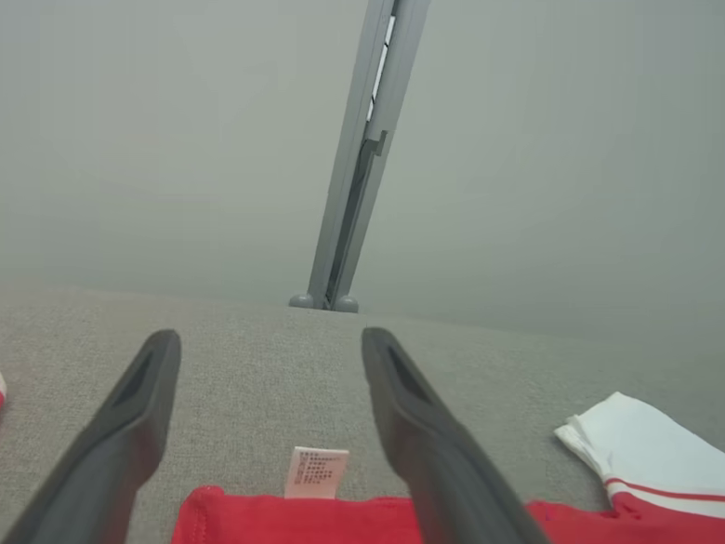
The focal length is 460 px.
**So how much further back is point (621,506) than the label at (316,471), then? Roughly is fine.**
About 0.05 m.

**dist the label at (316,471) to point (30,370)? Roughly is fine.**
About 0.19 m.

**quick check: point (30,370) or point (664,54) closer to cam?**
Point (30,370).

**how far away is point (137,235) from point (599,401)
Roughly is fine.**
About 0.58 m.

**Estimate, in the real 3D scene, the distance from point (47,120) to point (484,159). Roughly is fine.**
About 0.60 m.

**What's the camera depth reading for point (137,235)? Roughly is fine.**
About 0.63 m.

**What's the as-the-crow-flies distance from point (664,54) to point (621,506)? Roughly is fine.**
About 0.63 m.

